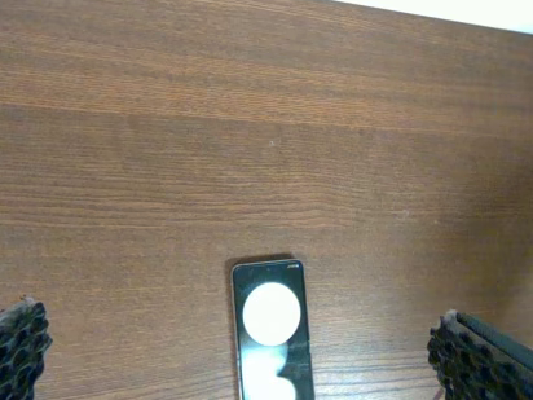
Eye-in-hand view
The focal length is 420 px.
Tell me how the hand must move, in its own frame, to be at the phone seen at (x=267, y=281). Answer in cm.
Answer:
1.6 to the right / 18.4 down / 24.3 forward
